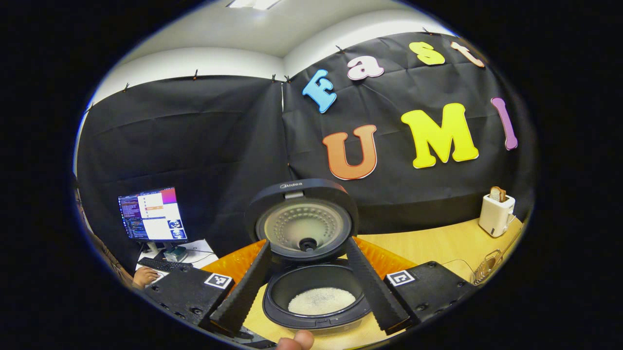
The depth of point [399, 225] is 649 mm.
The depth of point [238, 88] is 848 mm.
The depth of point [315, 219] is 298 mm.
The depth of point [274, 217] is 278 mm.
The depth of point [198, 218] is 727 mm.
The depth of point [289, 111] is 1022 mm.
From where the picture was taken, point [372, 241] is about 635 mm away.
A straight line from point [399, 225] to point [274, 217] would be 662 mm long.
